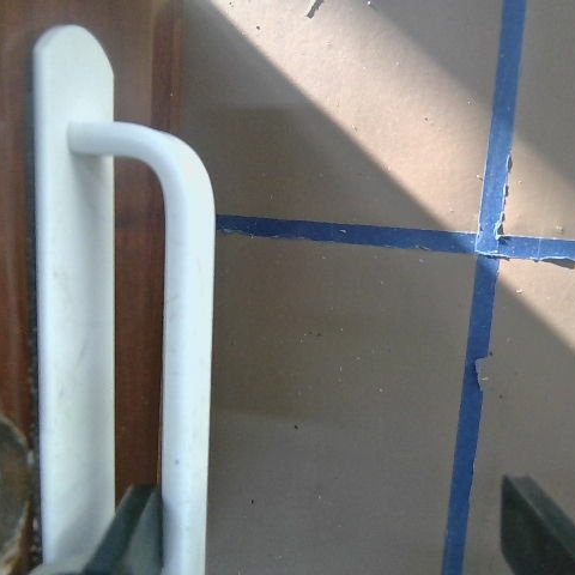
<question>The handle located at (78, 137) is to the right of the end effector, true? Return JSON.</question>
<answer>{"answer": false}</answer>
